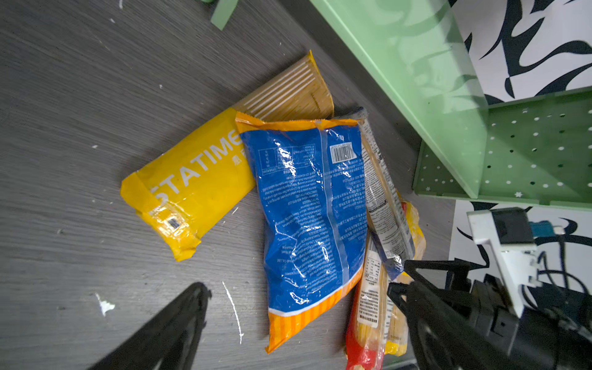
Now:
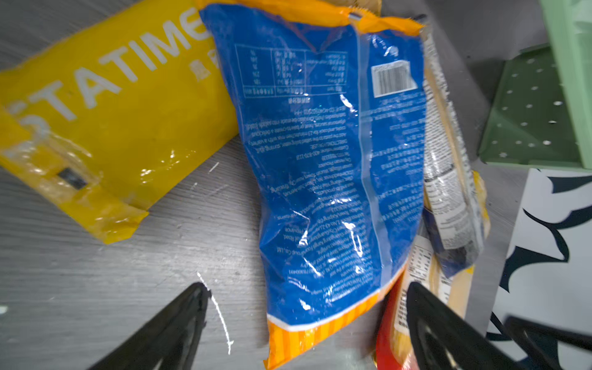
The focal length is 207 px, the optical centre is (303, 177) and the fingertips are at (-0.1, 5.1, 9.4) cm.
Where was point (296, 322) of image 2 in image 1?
[289, 310]
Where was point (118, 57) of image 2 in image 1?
[198, 159]
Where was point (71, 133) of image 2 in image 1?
[176, 199]
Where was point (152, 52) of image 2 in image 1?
[215, 154]
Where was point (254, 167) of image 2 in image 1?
[266, 212]
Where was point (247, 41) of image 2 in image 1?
[263, 146]
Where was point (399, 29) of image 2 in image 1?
[344, 124]
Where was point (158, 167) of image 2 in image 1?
[211, 214]
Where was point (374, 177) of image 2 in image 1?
[334, 212]
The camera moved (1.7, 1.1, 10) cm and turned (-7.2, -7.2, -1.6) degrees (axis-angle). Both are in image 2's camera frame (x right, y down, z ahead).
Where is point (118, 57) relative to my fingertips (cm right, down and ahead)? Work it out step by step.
Same point in image 1: (198, 159)
Lens distortion: small
Without the rotation = (198, 159) rotated by (7.2, 7.2, 1.6) degrees = (228, 132)
Shift in x = 228 - 118 = 110 px
Pixels from centre = 228 - 303 = -75 px
Depth = (focal length * move right - pixels from centre * move ahead) / shift = (207 * 1.7 - (-75) * 10) / 110 = (351.9 - (-750)) / 110 = 1101.9 / 110 = 10.0 cm
Right of the camera: about -9.0 cm
Down from the camera: about -5.4 cm
From the fingertips = (right, down, depth) - fingertips = (-9.0, -5.4, 10.0) - (-0.1, 5.1, 9.4) = (-8.9, -10.5, 0.6) cm
Would the fingertips close on that exact spot? no
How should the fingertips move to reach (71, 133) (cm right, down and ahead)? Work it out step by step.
Same point in image 1: (176, 199)
Lens distortion: small
Without the rotation = (176, 199) rotated by (7.2, 7.2, 1.6) degrees = (210, 169)
Shift in x = 210 - 71 = 139 px
Pixels from centre = 210 - 303 = -93 px
Depth = (focal length * move right - pixels from centre * move ahead) / shift = (207 * 1.7 - (-93) * 10) / 139 = (351.9 - (-930)) / 139 = 1281.9 / 139 = 9.2 cm
Right of the camera: about -10.4 cm
Down from the camera: about -1.8 cm
From the fingertips = (right, down, depth) - fingertips = (-10.4, -1.8, 9.2) - (-0.1, 5.1, 9.4) = (-10.3, -6.9, -0.2) cm
Would the fingertips close on that exact spot? no
